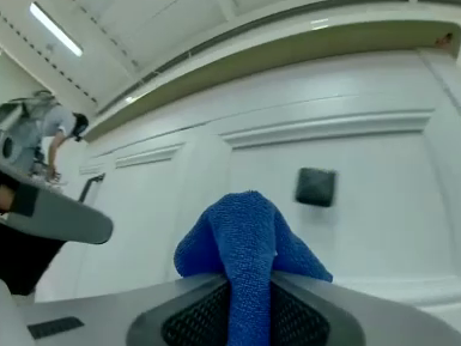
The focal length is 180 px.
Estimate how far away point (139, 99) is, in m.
0.353
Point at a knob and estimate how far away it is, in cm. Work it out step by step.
Position in the image: (316, 186)
Edge pixels: (296, 185), (336, 189)
Size in pixels = √((336 − 296)² + (189 − 185)²) = 40 px
Real size ≈ 2.9 cm
Depth = focal length × real size ÷ size in pixels = 180 × 2.9 ÷ 40 = 13.1 cm
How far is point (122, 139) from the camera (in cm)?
41.0
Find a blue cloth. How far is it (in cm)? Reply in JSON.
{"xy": [244, 285], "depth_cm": 8.4}
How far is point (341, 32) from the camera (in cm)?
18.1
